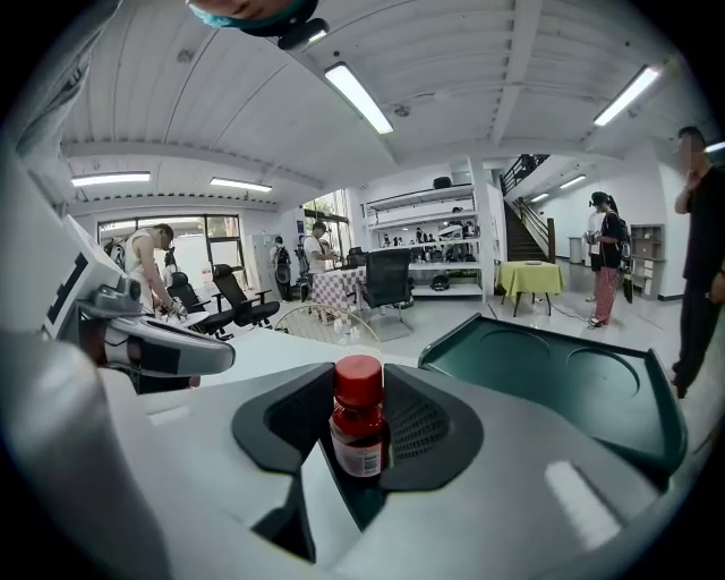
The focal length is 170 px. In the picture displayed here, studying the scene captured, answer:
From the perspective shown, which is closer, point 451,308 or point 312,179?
point 451,308

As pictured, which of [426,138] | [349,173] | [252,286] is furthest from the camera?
[252,286]

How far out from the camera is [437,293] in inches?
109.05

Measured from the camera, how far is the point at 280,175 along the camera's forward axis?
302.7 cm

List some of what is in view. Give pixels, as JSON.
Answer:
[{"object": "small bottle", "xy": [358, 421]}]

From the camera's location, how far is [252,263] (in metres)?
4.283

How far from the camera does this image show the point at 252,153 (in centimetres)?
220.0

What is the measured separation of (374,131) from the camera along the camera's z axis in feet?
6.822

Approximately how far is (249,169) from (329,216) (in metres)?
3.112

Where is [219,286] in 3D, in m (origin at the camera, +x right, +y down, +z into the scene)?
(-1.749, 0.025, 1.768)

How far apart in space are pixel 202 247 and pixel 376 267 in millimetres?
4552

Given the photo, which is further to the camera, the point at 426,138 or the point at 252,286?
the point at 252,286

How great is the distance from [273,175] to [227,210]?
2.246 m

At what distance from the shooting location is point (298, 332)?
93.94 inches

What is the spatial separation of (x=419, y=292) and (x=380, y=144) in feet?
8.644

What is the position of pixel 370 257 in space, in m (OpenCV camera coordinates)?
(0.101, -0.266, 1.717)

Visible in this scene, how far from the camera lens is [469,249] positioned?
10.795ft

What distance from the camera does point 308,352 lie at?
1.141 ft
